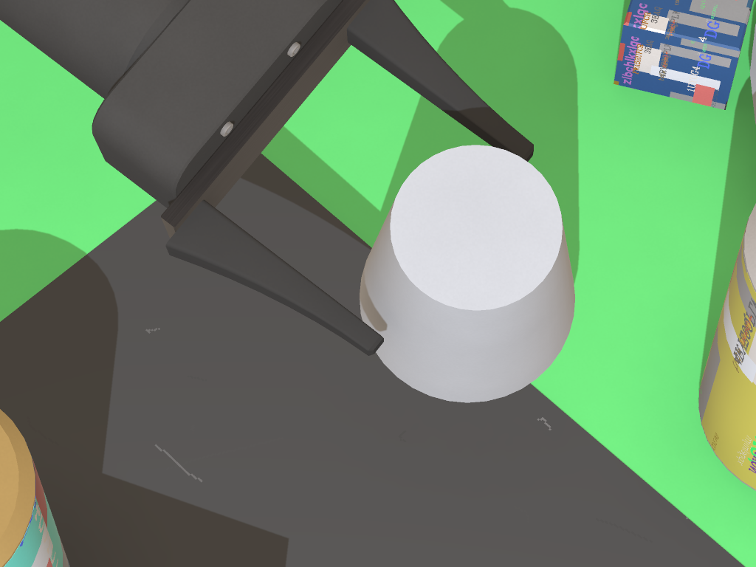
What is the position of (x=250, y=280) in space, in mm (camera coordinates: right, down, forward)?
(-40, -1, 620)

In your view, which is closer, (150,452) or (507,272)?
(507,272)

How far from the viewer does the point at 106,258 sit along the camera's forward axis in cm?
72.0

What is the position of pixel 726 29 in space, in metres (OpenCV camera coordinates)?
(0.130, -0.095, 0.728)

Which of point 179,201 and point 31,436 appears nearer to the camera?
point 179,201

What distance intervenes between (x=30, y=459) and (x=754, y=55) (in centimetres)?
33.3

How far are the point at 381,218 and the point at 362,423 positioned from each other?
0.284 feet

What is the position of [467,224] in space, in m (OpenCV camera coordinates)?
(0.027, -0.018, 0.584)

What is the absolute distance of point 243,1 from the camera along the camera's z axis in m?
0.621

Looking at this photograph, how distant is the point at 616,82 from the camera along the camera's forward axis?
76.0 centimetres

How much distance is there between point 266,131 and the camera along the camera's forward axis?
0.638 metres

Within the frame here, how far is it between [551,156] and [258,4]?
0.546 ft

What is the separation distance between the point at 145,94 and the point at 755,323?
0.203 m

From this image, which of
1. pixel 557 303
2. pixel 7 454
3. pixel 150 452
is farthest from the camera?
pixel 150 452

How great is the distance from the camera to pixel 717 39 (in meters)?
0.725

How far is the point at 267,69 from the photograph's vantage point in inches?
24.25

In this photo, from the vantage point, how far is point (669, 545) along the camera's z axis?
66.0 cm

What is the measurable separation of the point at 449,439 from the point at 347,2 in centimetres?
15.7

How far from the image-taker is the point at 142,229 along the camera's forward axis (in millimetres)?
727

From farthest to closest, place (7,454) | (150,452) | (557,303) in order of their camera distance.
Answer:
1. (150,452)
2. (557,303)
3. (7,454)

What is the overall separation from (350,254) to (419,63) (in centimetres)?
10.7

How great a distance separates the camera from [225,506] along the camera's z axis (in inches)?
26.31

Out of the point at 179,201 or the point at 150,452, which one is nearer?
the point at 179,201
